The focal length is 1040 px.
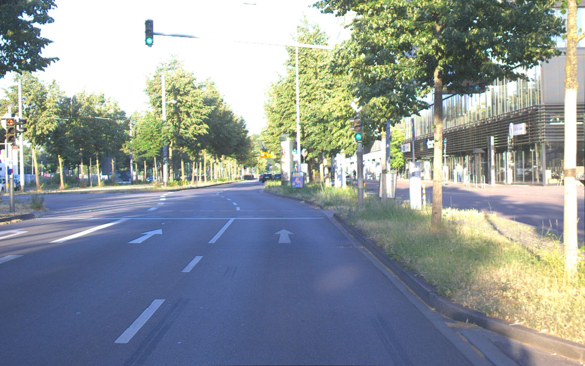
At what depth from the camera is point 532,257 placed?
48.2 ft

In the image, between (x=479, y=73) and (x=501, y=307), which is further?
(x=479, y=73)

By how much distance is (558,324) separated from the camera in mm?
8831

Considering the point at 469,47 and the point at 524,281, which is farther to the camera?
the point at 469,47

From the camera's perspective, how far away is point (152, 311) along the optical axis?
11.0 metres

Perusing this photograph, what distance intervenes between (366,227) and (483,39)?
19.1 ft

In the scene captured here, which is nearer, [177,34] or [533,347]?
[533,347]

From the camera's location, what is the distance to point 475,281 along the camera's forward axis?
463 inches

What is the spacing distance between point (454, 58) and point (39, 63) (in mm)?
16868

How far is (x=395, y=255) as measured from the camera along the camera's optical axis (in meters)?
16.3

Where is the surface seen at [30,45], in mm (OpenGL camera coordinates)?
(-7986, 4060, -32023)

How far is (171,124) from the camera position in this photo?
7704 centimetres

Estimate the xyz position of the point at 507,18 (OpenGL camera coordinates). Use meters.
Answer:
(4.02, 2.96, -19.36)

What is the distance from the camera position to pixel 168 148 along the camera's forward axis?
3031 inches

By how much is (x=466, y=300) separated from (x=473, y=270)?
8.50 ft

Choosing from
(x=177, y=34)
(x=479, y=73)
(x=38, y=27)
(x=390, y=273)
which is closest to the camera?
(x=390, y=273)

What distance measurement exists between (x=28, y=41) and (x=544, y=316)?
24.6 m

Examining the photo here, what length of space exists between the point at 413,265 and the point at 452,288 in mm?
3156

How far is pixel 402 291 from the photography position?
12797 millimetres

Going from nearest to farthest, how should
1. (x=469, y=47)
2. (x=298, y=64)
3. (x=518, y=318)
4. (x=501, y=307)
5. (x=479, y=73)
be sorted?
(x=518, y=318) < (x=501, y=307) < (x=469, y=47) < (x=479, y=73) < (x=298, y=64)

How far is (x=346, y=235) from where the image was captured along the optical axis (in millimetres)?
23157

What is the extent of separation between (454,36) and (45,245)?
855 cm

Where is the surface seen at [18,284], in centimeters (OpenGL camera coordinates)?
(-350, -134, -1341)
